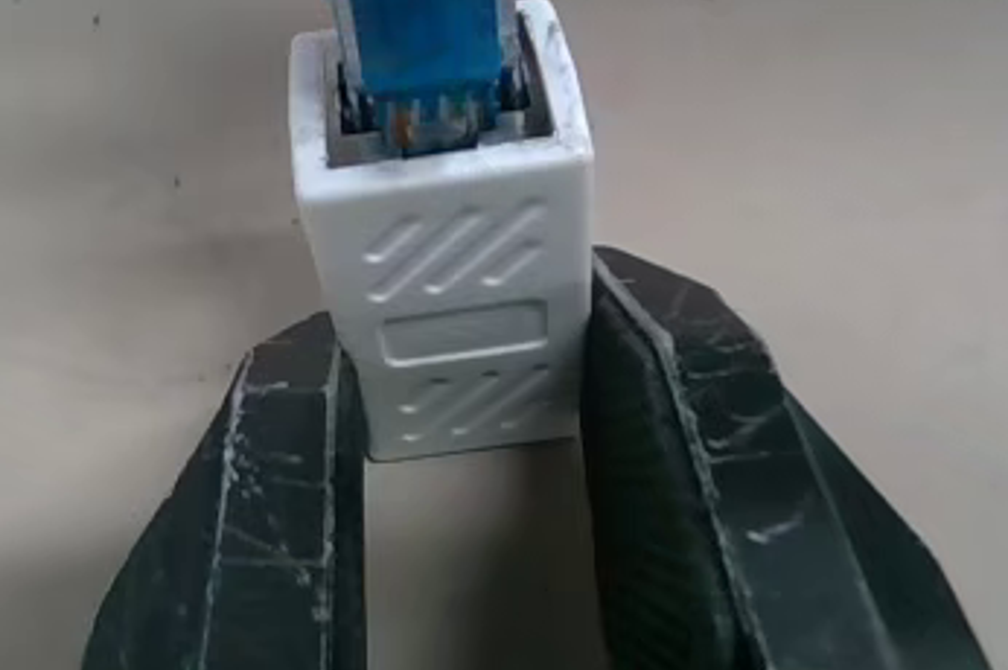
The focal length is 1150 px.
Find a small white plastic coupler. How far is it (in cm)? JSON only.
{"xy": [441, 275], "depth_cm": 8.5}
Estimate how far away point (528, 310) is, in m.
0.088
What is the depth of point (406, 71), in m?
0.078
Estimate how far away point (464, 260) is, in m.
0.084
